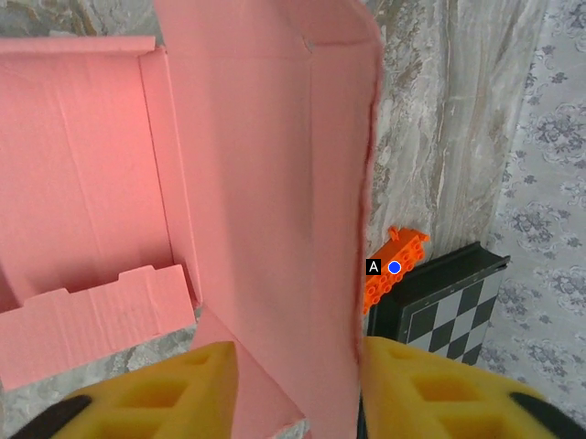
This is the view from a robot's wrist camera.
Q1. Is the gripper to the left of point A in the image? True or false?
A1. True.

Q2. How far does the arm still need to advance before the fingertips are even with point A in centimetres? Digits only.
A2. 22.4

